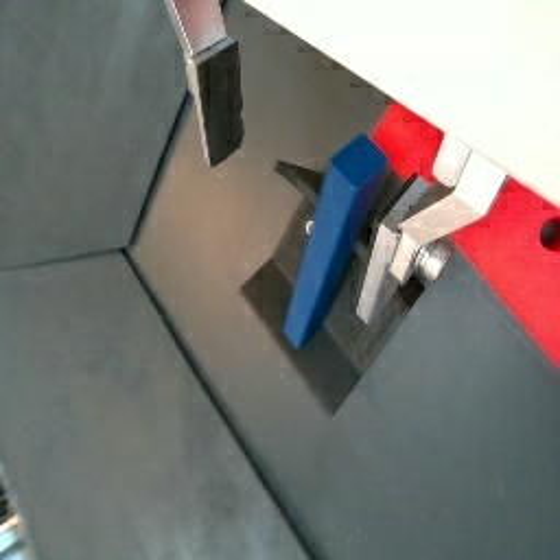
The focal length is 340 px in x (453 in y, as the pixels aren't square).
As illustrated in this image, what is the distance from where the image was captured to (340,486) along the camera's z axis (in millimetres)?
328

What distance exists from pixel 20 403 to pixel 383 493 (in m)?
0.398

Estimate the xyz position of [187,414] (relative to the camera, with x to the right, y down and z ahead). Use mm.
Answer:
(-98, 115, 386)

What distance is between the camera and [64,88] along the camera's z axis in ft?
1.187

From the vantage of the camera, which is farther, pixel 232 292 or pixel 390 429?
pixel 232 292

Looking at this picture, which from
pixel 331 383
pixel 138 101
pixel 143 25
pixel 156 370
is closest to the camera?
pixel 331 383

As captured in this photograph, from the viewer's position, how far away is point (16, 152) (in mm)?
384

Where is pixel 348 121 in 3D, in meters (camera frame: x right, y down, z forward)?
(0.065, -0.103, 0.294)

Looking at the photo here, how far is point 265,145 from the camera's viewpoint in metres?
0.337

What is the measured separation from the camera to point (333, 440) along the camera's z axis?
328mm

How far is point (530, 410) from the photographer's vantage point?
0.805ft

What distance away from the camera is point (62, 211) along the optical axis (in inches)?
16.50

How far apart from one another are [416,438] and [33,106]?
1.505ft

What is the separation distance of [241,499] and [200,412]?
8.4 centimetres

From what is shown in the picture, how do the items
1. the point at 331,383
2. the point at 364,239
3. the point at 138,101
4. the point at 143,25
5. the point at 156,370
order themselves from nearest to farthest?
the point at 364,239
the point at 331,383
the point at 143,25
the point at 138,101
the point at 156,370

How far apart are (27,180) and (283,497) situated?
401 millimetres

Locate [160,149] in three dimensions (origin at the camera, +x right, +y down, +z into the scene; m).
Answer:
(-0.132, -0.115, 0.398)

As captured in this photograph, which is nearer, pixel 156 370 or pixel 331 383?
pixel 331 383

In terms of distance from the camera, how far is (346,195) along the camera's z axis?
0.183 metres

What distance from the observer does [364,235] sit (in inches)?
10.07

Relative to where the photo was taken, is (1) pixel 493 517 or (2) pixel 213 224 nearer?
(1) pixel 493 517

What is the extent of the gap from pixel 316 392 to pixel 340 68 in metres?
0.210

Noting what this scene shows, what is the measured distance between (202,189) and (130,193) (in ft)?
0.336
